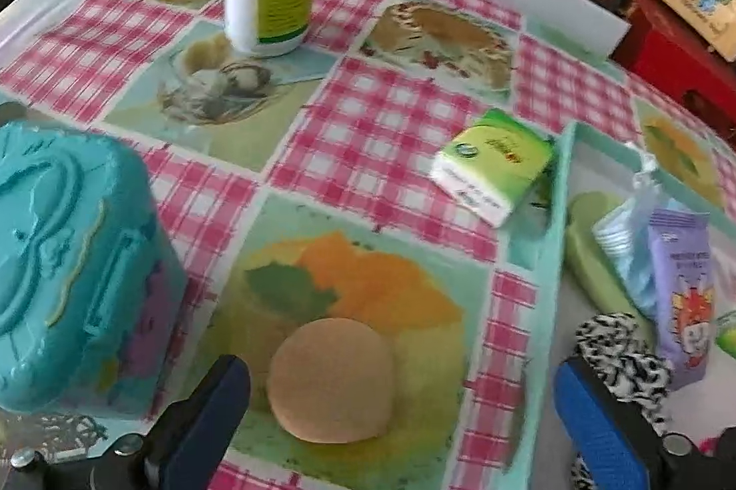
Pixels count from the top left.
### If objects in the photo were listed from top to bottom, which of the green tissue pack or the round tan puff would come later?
The round tan puff.

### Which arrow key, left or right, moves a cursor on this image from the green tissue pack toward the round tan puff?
Left.

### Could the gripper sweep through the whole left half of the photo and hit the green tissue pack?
No.

